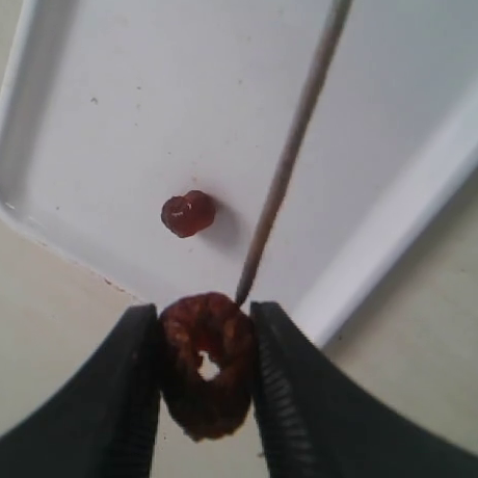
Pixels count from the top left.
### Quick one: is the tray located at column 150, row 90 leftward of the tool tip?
Yes.

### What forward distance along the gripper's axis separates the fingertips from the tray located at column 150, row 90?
0.131 metres.

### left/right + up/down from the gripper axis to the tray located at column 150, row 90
Left by 0.022 metres, then up by 0.040 metres.

